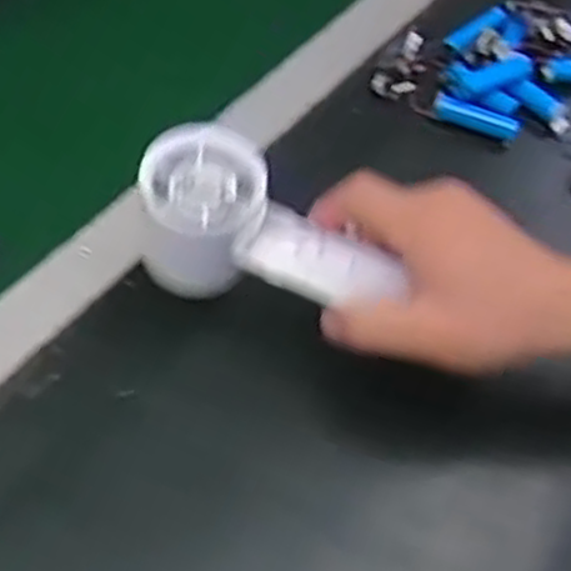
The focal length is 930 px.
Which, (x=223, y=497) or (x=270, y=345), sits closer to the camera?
(x=223, y=497)

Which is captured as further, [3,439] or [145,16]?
[145,16]

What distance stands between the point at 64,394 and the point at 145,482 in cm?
6.0

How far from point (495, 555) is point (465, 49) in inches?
12.69

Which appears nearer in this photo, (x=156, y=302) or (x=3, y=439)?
(x=3, y=439)

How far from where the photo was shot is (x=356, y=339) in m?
0.416

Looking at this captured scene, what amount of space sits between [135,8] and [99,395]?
0.511 metres

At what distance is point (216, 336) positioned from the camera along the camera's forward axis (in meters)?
0.477

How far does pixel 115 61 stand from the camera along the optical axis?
90.7 centimetres

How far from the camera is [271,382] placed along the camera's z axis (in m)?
0.468

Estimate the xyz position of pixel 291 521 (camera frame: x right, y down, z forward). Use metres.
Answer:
(0.003, 0.109, 0.428)

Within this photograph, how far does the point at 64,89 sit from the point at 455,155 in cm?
49.6

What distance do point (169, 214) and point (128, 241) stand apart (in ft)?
0.236

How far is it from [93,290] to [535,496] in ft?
0.791

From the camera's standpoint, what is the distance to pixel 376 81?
581mm

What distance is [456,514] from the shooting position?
1.425 ft

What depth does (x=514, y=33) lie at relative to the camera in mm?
592

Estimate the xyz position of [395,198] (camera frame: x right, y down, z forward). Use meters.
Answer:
(0.048, -0.038, 0.411)

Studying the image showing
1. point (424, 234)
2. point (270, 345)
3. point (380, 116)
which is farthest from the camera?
point (380, 116)

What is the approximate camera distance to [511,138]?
573 millimetres

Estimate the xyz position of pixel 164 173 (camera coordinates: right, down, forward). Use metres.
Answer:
(-0.056, -0.052, 0.432)

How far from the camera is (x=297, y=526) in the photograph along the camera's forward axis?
427 mm

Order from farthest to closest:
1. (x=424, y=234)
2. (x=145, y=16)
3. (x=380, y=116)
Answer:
(x=145, y=16) > (x=380, y=116) > (x=424, y=234)
